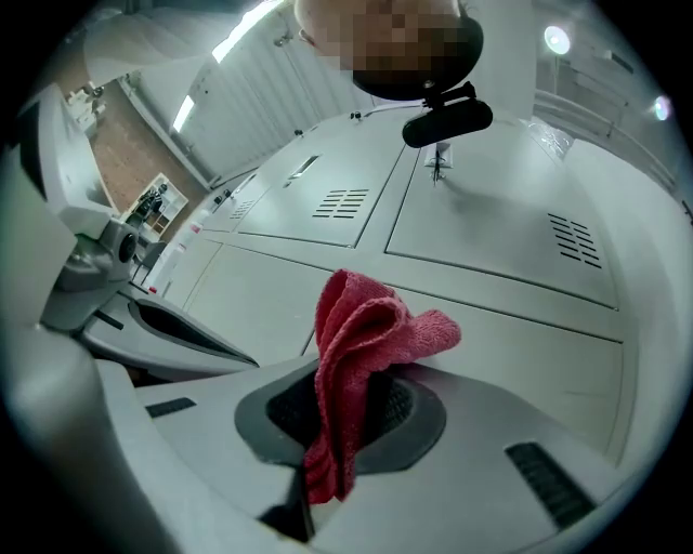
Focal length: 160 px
What's the range from the camera to pixel (230, 252)?

9.9 inches

how far away is pixel (306, 284) from the camera in this shot

6.4 inches

what is distance of pixel (219, 143) to the camera

88.8 inches

What's the distance between pixel (219, 143) and pixel (380, 177)?

163.5 inches

How long would a straight line from pixel (302, 187) to pixel (271, 325) be?

8.9 inches

Report the depth value at pixel (271, 325).

6.1 inches

Compared with pixel (479, 188), is pixel (380, 177) closer to the camera?

no

